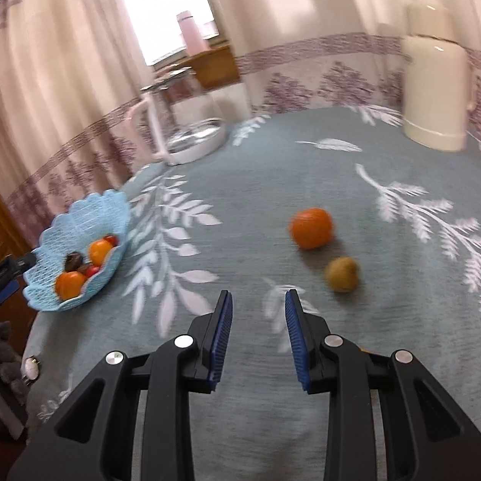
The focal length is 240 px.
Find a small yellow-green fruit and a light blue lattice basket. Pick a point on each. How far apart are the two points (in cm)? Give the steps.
Small yellow-green fruit: pixel (343, 274), depth ≈ 16.4 cm
Light blue lattice basket: pixel (70, 230), depth ≈ 31.2 cm
Offset in the image plane ≈ 39.1 cm
Depth offset = 31.2 - 16.4 = 14.8 cm
Straight-line distance = √(offset in the image plane² + depth offset²) = √(39.1² + 14.8²) = 41.8 cm
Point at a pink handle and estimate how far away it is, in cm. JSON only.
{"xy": [154, 126], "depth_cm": 40.2}
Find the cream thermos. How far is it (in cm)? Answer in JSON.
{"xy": [436, 92], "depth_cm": 22.1}
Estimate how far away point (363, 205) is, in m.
0.23
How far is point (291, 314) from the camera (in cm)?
10.5
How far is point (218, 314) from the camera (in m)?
0.10
